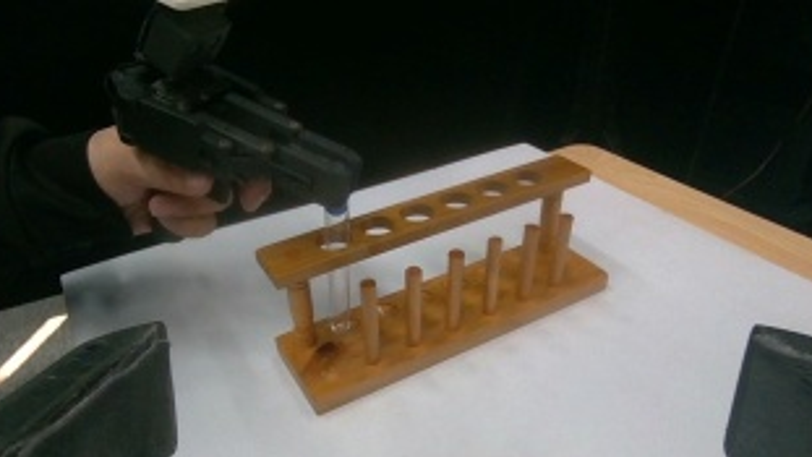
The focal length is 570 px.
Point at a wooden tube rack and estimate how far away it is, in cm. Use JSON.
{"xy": [421, 322], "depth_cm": 38.6}
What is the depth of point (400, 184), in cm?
58.8
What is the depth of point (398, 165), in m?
1.437
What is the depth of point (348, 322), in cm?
38.9
